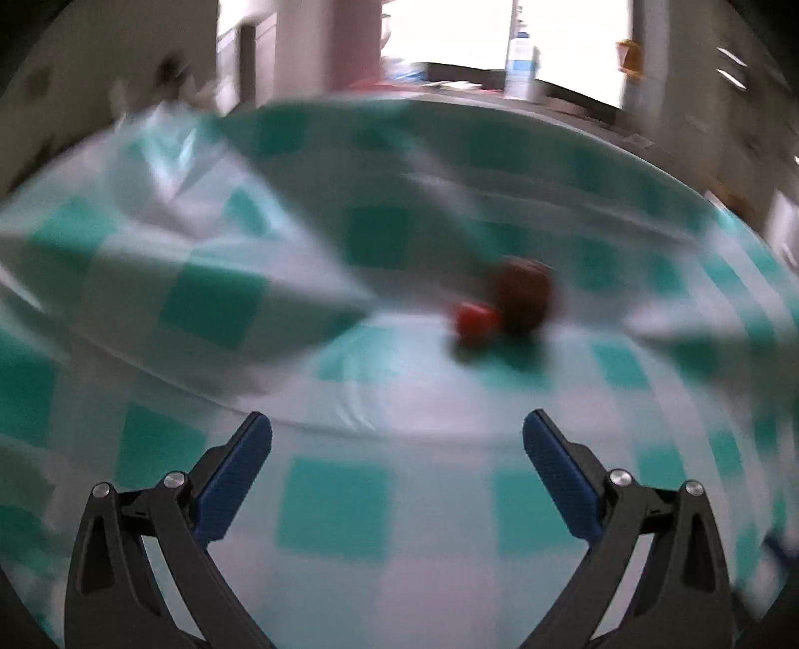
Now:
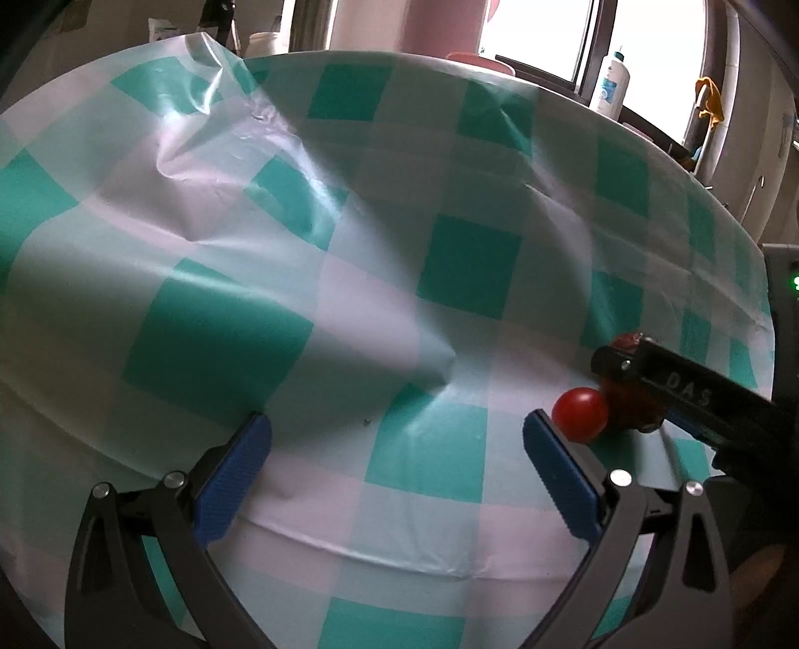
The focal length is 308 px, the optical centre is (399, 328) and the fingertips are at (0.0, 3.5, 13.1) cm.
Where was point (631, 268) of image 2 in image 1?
[516, 214]
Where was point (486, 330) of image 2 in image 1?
[396, 278]
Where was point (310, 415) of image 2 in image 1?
[276, 338]
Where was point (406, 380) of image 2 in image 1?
[340, 317]
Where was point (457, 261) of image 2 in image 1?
[367, 236]
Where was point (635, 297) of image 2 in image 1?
[523, 235]
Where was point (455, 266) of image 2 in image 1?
[366, 239]
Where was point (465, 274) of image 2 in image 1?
[374, 243]
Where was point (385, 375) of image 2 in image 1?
[325, 315]
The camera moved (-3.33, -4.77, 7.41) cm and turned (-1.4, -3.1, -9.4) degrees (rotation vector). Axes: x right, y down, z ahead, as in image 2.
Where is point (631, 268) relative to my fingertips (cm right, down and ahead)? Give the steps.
Same point in image 1: (516, 214)
Lens distortion: too large to triangulate
Depth ≈ 18.0 cm
Right of the camera ≈ 17.6 cm
Down from the camera ≈ -4.5 cm
Offset = (right, down, depth) − fingertips = (17.6, -4.5, 18.0) − (0.0, 3.5, 13.1) = (17.6, -8.0, 4.9) cm
Between the fingers? no
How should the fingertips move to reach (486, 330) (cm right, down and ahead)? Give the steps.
Same point in image 1: (396, 278)
Lens distortion: small
With the camera's turn undone = (396, 278) rotated by (1.4, 3.1, 9.4) degrees = (422, 272)
Parallax in x = 422 − 486 = -64 px
Pixels from centre = 422 − 399 = 23 px
Depth = (focal length × move right − pixels from centre × move ahead) ÷ parallax = (308 × (-3.33) − 23 × 7.41) ÷ (-64) = (-1025.64 − 170.43) ÷ (-64) = -1196.07 ÷ (-64) = 18.7 cm
Right of the camera ≈ 5.5 cm
Down from the camera ≈ 0.1 cm
Offset = (right, down, depth) − fingertips = (5.5, 0.1, 18.7) − (0.0, 3.5, 13.1) = (5.5, -3.4, 5.6) cm
Between the fingers? no
